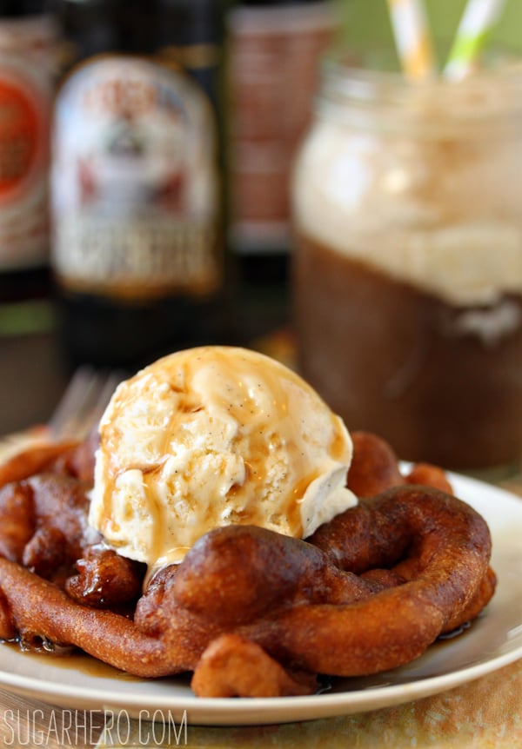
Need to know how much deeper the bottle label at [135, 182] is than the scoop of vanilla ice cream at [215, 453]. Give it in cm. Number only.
22.5

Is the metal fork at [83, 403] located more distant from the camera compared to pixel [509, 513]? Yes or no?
yes

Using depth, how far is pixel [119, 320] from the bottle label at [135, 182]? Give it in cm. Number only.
4.8

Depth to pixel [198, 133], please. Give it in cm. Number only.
61.7

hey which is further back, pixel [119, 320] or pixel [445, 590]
pixel [119, 320]

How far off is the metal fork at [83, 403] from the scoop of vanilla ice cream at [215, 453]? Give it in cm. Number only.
20.3

